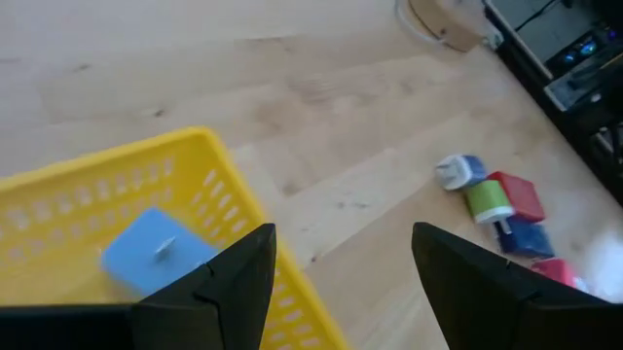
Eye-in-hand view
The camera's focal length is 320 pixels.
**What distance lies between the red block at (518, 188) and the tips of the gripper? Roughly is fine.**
11 in.

